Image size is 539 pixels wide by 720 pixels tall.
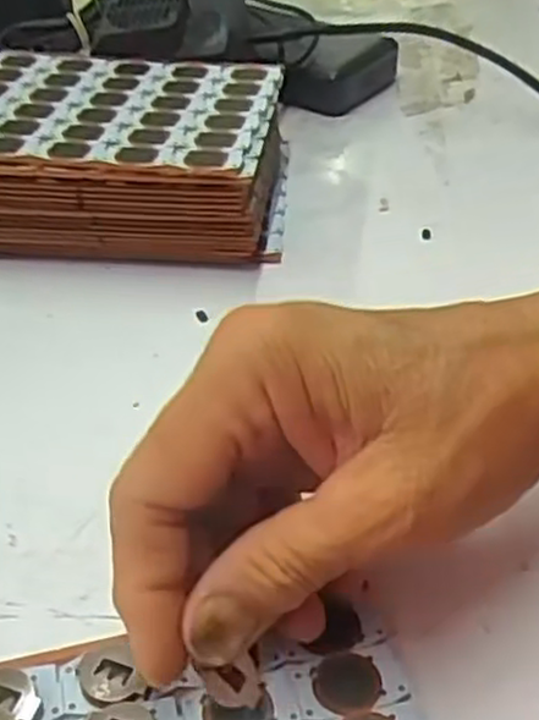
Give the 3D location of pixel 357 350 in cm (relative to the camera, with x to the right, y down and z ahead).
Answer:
(2.0, -0.2, 19.7)

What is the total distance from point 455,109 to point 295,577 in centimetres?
38.7

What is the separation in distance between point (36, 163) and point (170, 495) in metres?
0.213

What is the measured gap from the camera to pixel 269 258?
38.9cm

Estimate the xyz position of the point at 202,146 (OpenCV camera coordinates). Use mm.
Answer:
(-29, -91, 375)

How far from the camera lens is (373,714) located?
0.215 metres

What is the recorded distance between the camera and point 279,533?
20.2cm

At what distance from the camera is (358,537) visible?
0.630 feet

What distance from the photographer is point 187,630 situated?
0.202 meters

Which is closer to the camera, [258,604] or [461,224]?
[258,604]

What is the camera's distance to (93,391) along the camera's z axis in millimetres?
323

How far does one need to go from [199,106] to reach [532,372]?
0.254 meters

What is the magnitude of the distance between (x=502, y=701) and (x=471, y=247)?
0.236 metres

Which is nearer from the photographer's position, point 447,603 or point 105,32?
point 447,603

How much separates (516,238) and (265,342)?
24.7cm

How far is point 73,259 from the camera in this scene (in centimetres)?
39.0

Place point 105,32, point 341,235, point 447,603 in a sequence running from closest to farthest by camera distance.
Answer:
point 447,603
point 341,235
point 105,32

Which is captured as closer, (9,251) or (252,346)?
(252,346)

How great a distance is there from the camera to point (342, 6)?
637mm

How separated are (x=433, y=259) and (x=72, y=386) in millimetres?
177

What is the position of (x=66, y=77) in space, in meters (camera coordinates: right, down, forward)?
(-0.100, -0.138, 0.437)

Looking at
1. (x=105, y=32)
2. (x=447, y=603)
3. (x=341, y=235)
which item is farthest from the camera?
(x=105, y=32)

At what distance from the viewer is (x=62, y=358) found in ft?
1.105
